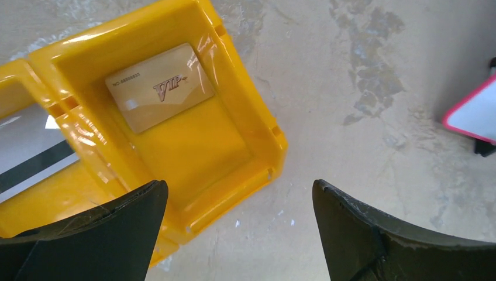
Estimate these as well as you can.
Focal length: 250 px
[request] Approach-axis distance from fingertips to the tan-gold credit card at pixel x=161, y=86, please.
Options: 26 centimeters | 12 centimeters | 17 centimeters | 8 centimeters
[reply] 12 centimeters
[request] fingertips to the silver-grey card at pixel x=23, y=136, forward component along the gripper's pointing direction only?
Options: 10 centimeters | 6 centimeters
[reply] 6 centimeters
[request] How far must the fingertips go to be at the orange bin at pixel x=234, y=158?
Options: 23 centimeters | 13 centimeters
[reply] 13 centimeters
[request] how far left or right do the fingers have to go to be in line with the silver-grey card at pixel x=23, y=136
Options: 18 centimeters to the left | 18 centimeters to the right
[reply] 18 centimeters to the left
[request] The tan-gold credit card at pixel x=161, y=86, left or right of the fingertips, and how much?
Options: 8 centimeters to the right | 8 centimeters to the left
[reply] 8 centimeters to the left
